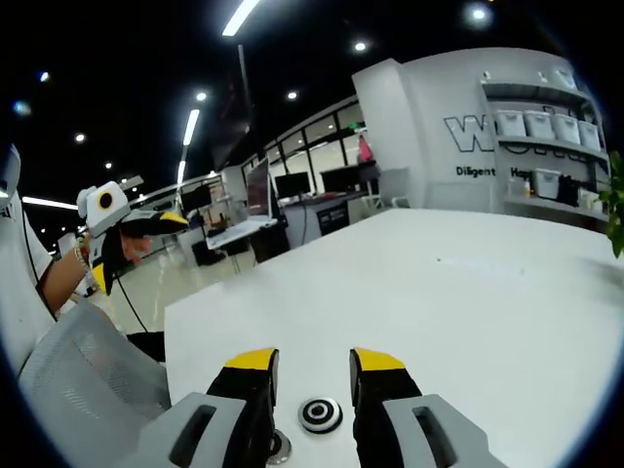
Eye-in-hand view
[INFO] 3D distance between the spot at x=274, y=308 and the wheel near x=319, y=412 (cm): 25.1
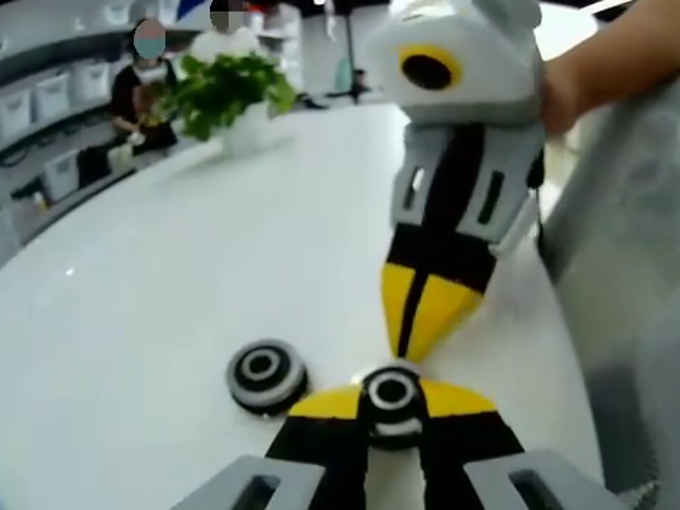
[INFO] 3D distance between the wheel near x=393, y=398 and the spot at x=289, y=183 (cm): 39.9
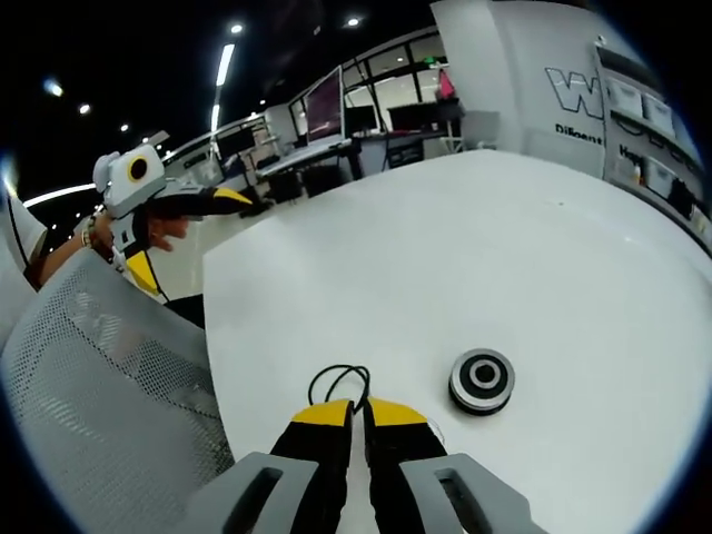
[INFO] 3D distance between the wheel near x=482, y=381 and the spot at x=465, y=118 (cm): 239.7
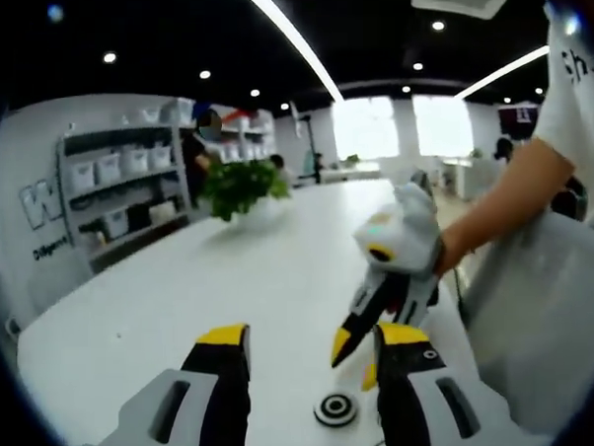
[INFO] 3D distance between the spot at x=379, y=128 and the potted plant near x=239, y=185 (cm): 483.2
